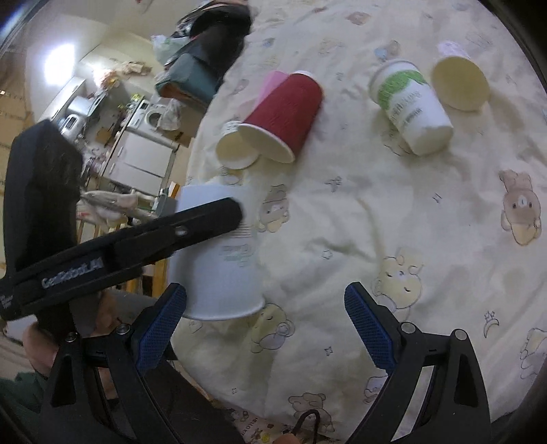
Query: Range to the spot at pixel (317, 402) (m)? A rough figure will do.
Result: Somewhere near 0.15 m.
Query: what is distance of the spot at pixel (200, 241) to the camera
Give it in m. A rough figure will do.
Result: 0.11 m or so.
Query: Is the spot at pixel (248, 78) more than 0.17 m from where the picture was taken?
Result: yep
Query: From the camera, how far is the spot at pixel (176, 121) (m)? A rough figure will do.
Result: It's about 0.78 m away.
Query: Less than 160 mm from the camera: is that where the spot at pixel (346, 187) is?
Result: nope
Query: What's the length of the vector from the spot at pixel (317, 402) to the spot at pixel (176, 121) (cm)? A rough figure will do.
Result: 99 cm
